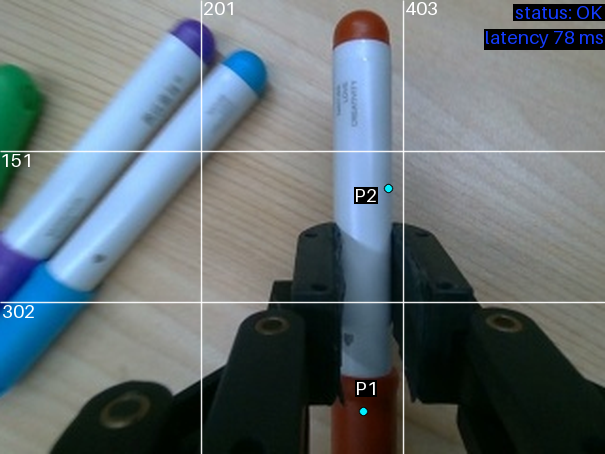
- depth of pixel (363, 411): 3.4 inches
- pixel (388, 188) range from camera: 3.6 inches
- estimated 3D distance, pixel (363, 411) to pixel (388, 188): 1.9 inches
